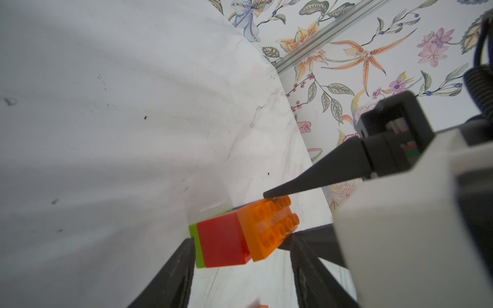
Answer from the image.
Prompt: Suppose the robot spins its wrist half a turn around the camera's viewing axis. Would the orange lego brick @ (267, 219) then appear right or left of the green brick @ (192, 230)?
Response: left

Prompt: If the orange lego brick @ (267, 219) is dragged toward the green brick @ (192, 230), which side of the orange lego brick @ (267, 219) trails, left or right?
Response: right

